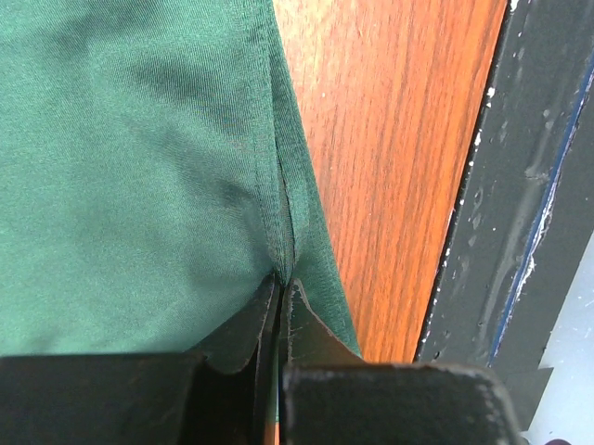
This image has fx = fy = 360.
How far does the camera sit from the napkin @ (x=139, y=167)?
Answer:
Roughly 0.163 meters
Determine whether the point at (x=495, y=272) is positioned at a distance of less than 0.1 meters from the camera. Write 1 for yes and 0 for no.
Answer:
0
The point at (x=371, y=333) — depth?
Answer:
Roughly 0.227 meters
